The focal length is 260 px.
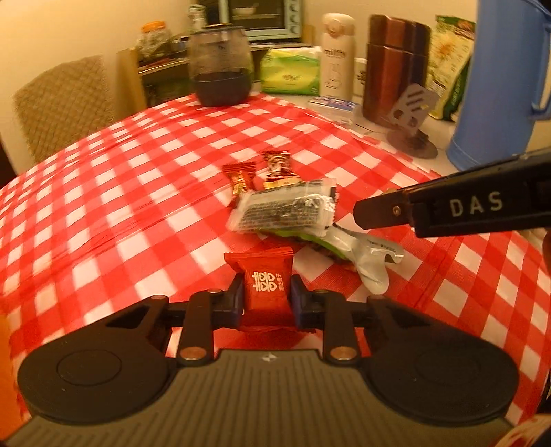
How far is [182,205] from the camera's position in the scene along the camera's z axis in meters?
0.250

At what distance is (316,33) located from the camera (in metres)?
1.059

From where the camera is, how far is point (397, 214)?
0.120 m

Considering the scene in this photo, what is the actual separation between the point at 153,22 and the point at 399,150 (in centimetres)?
115.6

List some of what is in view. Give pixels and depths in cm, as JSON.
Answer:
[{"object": "red snack packet", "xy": [265, 289], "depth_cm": 13.5}]

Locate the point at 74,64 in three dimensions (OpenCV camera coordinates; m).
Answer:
(-0.776, -0.611, 0.666)

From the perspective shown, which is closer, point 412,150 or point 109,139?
point 412,150

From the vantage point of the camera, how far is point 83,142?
0.414 metres

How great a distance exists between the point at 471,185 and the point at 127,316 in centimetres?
12.4

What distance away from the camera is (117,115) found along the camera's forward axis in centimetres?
105.1

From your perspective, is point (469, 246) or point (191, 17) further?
point (191, 17)

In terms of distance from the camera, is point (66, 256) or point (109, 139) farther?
point (109, 139)

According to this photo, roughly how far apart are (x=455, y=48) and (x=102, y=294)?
0.724m

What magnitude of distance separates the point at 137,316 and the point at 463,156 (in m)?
0.410

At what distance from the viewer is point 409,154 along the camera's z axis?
32.4 cm

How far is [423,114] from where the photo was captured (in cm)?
28.7

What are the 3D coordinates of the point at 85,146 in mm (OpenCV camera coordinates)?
(-360, -139, 398)

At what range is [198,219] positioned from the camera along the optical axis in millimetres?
235
